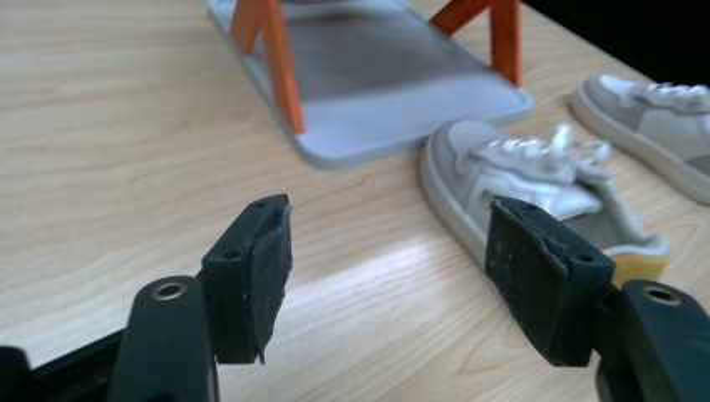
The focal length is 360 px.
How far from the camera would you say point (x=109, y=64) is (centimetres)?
28.4 cm

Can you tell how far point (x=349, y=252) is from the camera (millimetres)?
212 mm

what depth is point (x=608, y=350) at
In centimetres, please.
6.5 cm

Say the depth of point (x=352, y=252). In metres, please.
0.212 m

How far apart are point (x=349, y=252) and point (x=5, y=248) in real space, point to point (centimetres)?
17.0 cm

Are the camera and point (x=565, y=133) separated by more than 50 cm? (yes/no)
No

